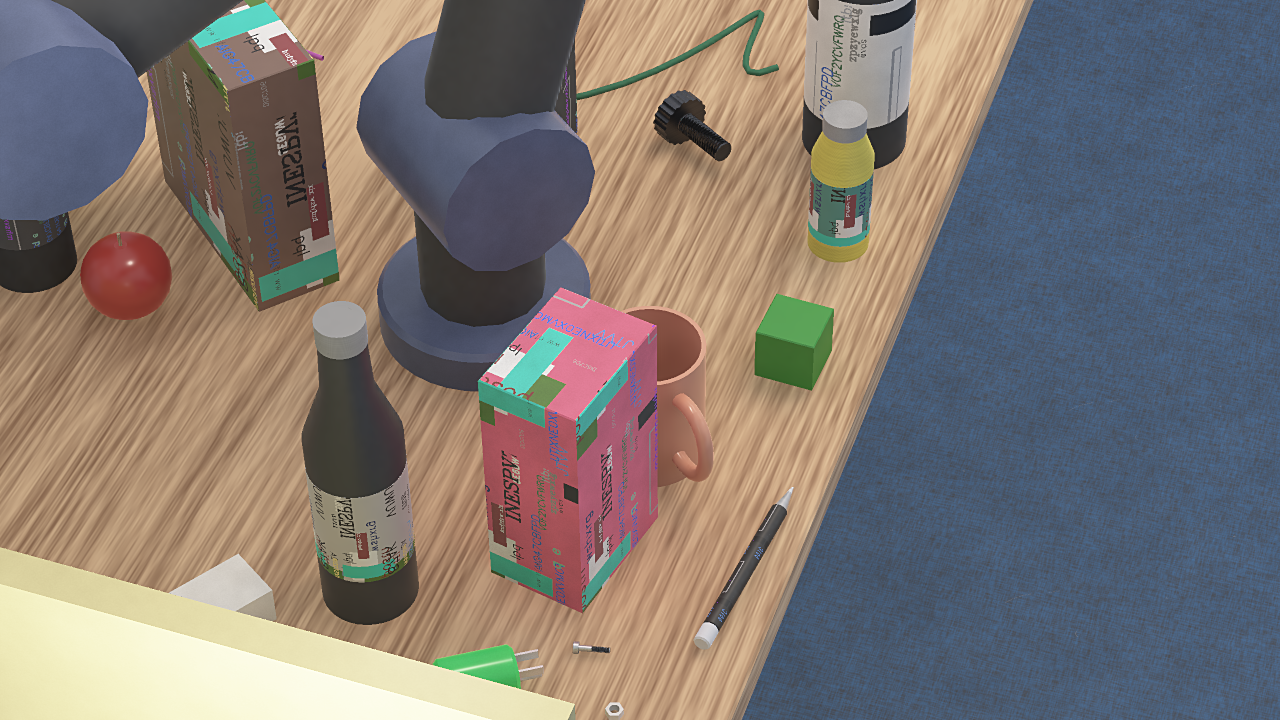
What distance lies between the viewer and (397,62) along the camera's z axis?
1.768m

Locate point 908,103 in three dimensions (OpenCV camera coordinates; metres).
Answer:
(0.193, -0.185, 1.988)

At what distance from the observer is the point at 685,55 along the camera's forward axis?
208.4cm

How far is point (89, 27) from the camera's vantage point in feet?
4.739

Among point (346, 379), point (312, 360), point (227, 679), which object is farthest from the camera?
point (312, 360)

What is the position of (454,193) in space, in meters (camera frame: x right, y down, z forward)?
(-0.115, -0.103, 1.707)

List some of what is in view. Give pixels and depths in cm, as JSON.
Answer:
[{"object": "bottle", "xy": [841, 184], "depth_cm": 187.5}]

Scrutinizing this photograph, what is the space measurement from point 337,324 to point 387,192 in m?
0.443

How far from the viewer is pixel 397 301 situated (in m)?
1.850

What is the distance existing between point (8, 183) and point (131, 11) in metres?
0.111

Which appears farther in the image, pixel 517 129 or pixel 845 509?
pixel 845 509

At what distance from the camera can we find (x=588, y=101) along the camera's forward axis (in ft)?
6.737

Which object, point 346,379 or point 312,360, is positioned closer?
point 346,379

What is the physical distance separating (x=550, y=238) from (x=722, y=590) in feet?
0.845

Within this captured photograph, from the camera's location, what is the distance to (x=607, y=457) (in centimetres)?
164.3

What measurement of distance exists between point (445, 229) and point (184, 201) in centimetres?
31.6

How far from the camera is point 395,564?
166.7cm

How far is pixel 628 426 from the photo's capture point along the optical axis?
1.655 meters
